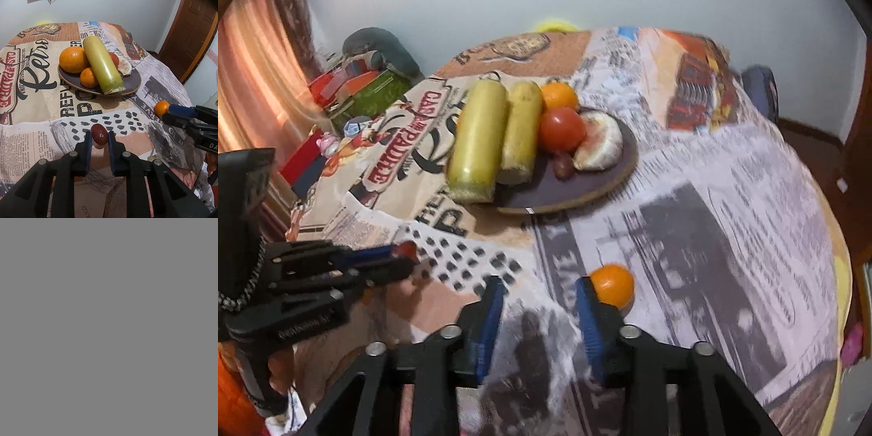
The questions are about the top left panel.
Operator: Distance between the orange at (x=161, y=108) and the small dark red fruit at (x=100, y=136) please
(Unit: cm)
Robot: 14.4 cm
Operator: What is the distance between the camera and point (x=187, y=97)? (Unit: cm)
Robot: 29.2 cm
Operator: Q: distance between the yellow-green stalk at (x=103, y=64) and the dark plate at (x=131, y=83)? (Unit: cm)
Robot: 9.7 cm
